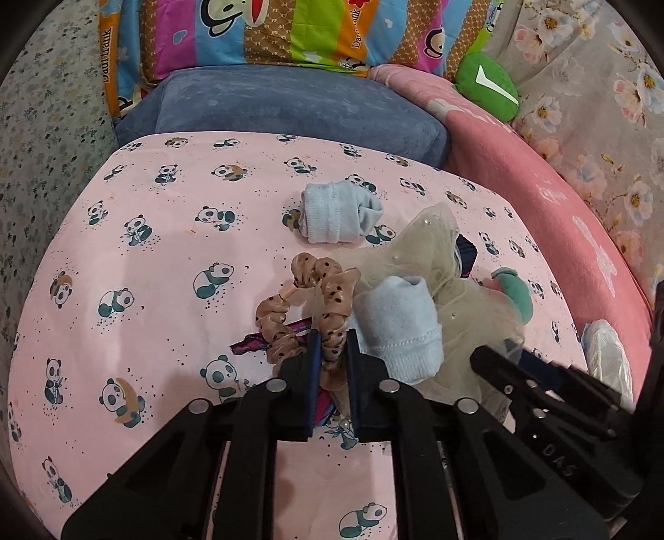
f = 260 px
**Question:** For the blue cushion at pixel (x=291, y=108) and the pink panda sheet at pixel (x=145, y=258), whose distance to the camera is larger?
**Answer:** The blue cushion.

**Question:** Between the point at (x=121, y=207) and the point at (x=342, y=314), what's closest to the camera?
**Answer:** The point at (x=342, y=314).

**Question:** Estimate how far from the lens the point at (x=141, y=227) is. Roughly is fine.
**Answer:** 174 mm.

